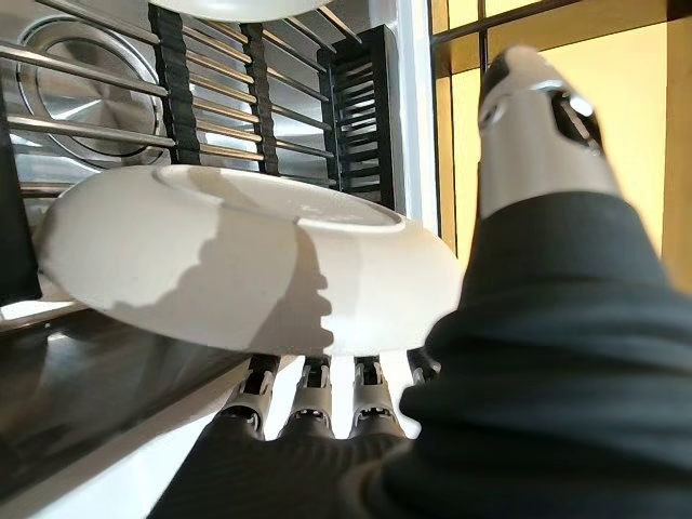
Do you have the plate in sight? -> Yes
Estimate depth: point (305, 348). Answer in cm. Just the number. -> 9
